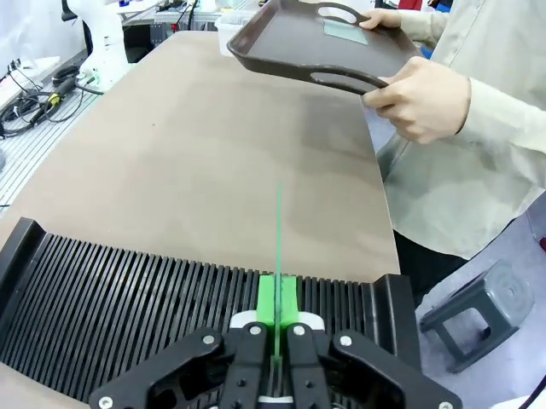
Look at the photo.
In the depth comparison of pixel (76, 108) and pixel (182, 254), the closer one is pixel (182, 254).
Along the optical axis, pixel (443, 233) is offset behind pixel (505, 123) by 23cm.
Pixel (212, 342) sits 9cm from the camera.
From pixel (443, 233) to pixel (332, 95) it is 40cm.
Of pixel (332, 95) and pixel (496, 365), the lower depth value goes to pixel (332, 95).
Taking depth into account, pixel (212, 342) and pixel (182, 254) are 27cm apart.
